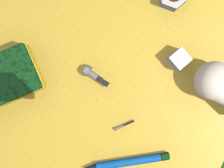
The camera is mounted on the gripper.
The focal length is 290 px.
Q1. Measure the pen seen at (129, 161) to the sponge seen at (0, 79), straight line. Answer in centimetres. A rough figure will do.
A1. Close to 18 centimetres.

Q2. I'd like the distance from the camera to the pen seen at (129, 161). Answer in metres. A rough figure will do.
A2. It's roughly 0.35 metres from the lens.

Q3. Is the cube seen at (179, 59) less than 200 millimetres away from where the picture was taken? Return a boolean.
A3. false

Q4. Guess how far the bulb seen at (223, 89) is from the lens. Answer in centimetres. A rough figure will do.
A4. Around 32 centimetres.

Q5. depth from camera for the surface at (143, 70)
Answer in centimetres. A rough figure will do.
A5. 36 centimetres or so.

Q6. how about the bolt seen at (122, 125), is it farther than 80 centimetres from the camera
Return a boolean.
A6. false

